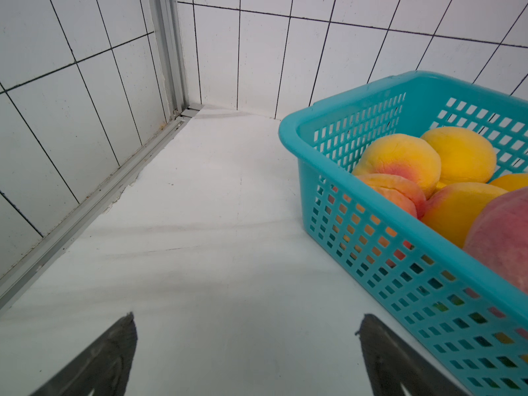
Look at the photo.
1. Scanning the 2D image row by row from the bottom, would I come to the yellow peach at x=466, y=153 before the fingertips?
No.
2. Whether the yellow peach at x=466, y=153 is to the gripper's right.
Yes.
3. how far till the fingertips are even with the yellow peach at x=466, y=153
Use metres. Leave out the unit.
0.146
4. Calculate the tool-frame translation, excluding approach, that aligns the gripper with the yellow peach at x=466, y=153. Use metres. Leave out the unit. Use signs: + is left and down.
-0.213, -0.029
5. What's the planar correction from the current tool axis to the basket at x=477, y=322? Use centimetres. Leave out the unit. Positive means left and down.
-12.6, 2.2
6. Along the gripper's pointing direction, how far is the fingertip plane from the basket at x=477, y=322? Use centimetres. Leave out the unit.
1.6
